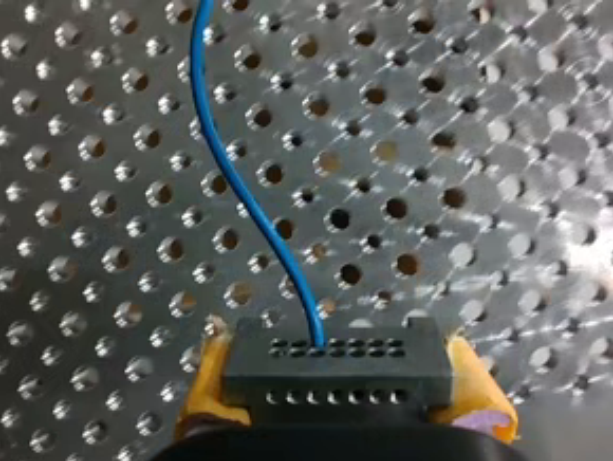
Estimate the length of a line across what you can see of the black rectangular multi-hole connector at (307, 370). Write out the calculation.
Real size: about 4.0 cm
Edge pixels: (224, 372), (451, 369)
Apparent size = sqrt((451 - 224)^2 + (372 - 369)^2) = 227 px
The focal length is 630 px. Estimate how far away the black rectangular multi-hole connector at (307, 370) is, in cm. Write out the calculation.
Distance = focal length * real size / apparent size = 630 * 4.0 / 227 = 11.1 cm
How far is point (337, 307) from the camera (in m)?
0.222
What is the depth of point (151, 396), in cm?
22.7
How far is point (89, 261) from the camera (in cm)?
22.6
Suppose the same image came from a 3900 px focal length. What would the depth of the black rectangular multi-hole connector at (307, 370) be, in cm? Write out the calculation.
Distance = focal length * real size / apparent size = 3900 * 4.0 / 227 = 68.7 cm
